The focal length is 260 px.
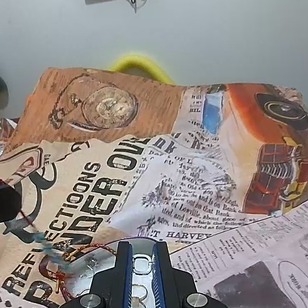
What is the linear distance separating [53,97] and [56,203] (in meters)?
0.398

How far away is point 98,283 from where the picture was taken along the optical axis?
84mm

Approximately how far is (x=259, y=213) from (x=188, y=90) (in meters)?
0.538

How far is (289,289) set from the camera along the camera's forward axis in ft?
0.609

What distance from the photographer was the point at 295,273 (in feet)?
0.653

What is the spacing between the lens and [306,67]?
47.30 inches

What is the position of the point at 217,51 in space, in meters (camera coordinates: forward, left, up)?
(1.266, -0.334, 0.543)

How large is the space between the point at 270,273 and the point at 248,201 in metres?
0.124

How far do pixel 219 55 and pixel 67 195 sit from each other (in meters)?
1.203

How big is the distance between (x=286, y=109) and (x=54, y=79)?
611mm

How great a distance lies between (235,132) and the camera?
53.9 centimetres

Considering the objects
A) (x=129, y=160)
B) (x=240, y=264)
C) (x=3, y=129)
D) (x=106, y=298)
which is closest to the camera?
(x=106, y=298)

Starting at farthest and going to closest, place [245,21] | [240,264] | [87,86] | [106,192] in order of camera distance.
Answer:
[245,21], [87,86], [106,192], [240,264]

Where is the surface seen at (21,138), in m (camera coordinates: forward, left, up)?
(0.568, 0.318, 0.044)

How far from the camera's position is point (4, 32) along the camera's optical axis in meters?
1.315

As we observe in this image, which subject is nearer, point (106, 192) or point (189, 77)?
point (106, 192)

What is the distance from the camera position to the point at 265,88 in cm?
65.8

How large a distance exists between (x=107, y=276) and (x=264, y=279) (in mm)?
177

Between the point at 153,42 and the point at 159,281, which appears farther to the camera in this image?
the point at 153,42

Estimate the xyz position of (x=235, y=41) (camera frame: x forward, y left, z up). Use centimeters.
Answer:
(121.6, -42.6, 59.2)

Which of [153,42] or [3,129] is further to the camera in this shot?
[153,42]

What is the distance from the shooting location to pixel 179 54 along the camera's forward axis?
1.304 m

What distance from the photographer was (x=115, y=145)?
1.284 ft
